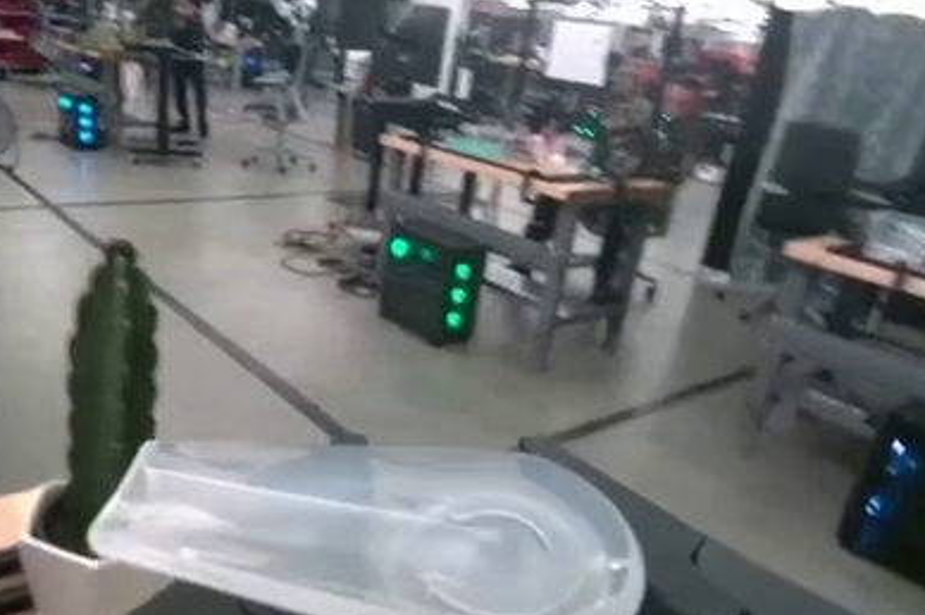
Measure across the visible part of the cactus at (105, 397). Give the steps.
Real span ~ 6.2 cm
Endpoints: (70, 393), (153, 403)
Span in the image = sqrt((153 - 70)**2 + (403 - 393)**2) = 84 px
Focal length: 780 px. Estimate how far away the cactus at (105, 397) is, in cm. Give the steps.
Depth = focal length * real span / span in the image = 780 * 6.2 / 84 = 57.6 cm
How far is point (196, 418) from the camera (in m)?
2.743
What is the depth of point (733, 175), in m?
4.828
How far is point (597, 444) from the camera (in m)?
2.891
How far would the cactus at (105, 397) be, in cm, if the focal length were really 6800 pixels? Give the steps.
Depth = focal length * real span / span in the image = 6800 * 6.2 / 84 = 501.9 cm
